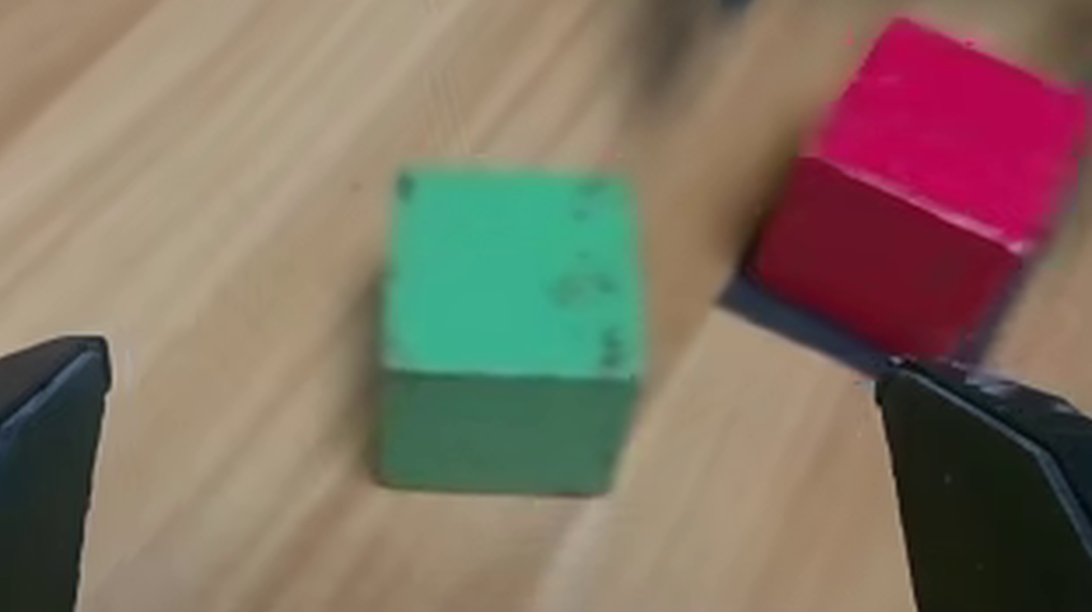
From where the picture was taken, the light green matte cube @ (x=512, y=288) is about 208 millimetres away.
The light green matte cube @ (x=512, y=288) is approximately 38 millimetres in width.
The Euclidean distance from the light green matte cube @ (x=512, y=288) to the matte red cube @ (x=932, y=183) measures 73 millimetres.
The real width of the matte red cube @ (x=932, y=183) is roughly 39 millimetres.
